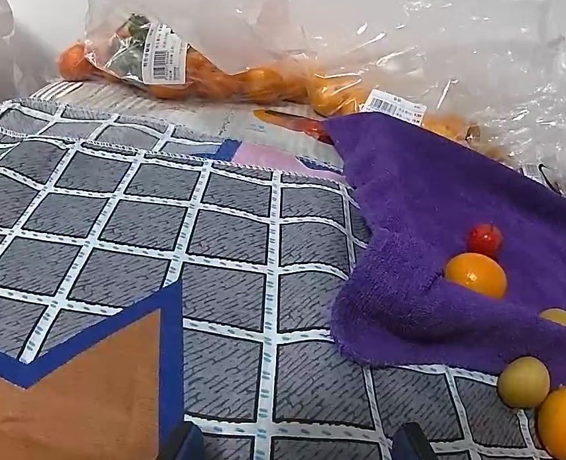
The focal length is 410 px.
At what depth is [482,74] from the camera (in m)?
0.369

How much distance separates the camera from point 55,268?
154 mm

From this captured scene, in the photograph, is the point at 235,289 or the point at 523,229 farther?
the point at 523,229

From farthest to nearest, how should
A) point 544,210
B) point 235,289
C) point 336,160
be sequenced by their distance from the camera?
point 544,210 → point 336,160 → point 235,289

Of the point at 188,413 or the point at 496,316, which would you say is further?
the point at 496,316

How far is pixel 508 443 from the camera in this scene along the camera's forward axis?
13.6cm

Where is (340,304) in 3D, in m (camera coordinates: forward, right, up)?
(0.146, 0.021, -0.027)

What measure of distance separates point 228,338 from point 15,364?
3.10 inches

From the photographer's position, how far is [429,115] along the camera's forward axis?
1.187 ft

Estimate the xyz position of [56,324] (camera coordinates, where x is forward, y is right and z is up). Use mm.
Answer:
(130, -83, -30)

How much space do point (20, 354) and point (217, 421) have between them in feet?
0.240

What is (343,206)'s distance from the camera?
0.774ft

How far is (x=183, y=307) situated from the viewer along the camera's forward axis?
0.502 feet

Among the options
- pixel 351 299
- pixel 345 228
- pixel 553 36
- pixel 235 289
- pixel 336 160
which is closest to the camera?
pixel 351 299

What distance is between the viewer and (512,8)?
30.9cm

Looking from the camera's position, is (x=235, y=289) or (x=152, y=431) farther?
(x=235, y=289)

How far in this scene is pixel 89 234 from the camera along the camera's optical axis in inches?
6.90

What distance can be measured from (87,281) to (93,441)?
0.071 meters

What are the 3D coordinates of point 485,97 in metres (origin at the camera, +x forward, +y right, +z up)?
(0.376, 0.204, 0.150)

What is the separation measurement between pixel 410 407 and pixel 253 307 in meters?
0.074

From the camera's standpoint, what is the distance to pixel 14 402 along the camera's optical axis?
3.95 inches

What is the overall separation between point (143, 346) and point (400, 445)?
91mm

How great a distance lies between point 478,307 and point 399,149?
16.8 cm
